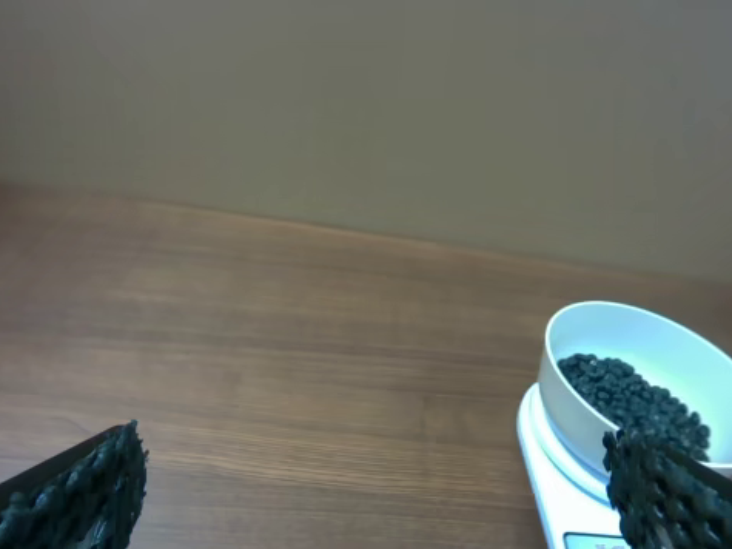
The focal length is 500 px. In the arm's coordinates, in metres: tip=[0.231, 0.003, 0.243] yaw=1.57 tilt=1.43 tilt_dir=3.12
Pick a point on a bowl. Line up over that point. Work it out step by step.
Bowl: pixel (695, 363)
Where the gripper would land: below the image
Offset right in the image ≈ 0.292 m
Offset up in the image ≈ 0.248 m
Image right, in the arm's axes = (cos(yaw), sin(yaw)) = (cos(1.57), sin(1.57)) = (0.001, 1.000)
Image up, in the arm's axes = (-sin(yaw), cos(yaw)) = (-1.000, 0.001)
Move = offset right × image right + offset up × image up = 0.292 × (0.001, 1.000) + 0.248 × (-1.000, 0.001) = (-0.248, 0.292) m
New position = tip + move = (0.231, 0.003) + (-0.248, 0.292) = (-0.017, 0.295) m
Distance to move = √((-0.248)² + 0.292²) = 0.383 m
Already lined up (within 0.02 m)? 0.383 ≥ 0.02, so no
